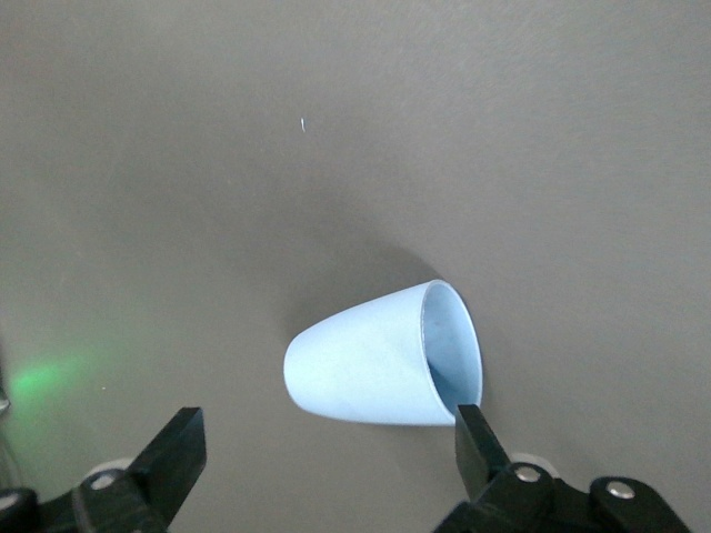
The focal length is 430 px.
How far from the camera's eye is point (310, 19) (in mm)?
276

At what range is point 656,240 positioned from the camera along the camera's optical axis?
0.216 meters

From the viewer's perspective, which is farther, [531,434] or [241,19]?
[241,19]

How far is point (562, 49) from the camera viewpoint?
22.0cm

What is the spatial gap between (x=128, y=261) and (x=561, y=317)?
1.165 feet

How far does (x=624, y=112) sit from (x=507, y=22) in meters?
0.078

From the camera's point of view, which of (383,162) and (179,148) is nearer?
(383,162)

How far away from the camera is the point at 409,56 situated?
25.3 cm

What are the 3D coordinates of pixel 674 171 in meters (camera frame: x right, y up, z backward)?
(0.155, 0.049, -0.209)

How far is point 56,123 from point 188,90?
6.61 inches

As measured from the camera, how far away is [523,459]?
26.2 cm

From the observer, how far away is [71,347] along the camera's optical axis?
446mm

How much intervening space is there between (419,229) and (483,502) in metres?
0.193

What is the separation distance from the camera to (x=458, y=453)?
5.82 inches

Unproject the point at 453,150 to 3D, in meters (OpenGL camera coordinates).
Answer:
(0.056, 0.071, -0.252)

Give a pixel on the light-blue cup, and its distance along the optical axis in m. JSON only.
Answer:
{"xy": [367, 360], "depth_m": 0.226}

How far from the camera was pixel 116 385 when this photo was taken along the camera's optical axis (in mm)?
424

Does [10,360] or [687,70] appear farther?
[10,360]
